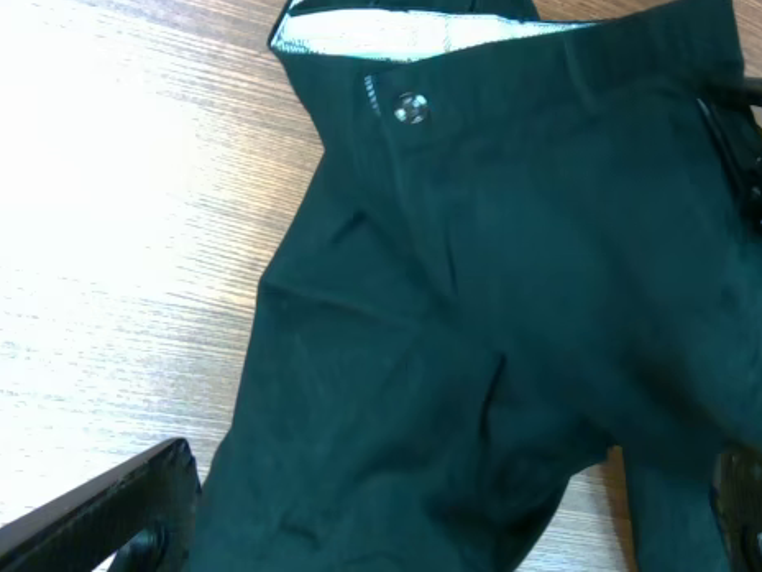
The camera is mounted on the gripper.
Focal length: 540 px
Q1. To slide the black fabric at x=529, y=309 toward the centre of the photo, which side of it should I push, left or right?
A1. Right.

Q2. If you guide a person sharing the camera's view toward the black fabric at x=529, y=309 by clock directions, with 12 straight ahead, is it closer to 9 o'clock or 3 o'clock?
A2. 3 o'clock.

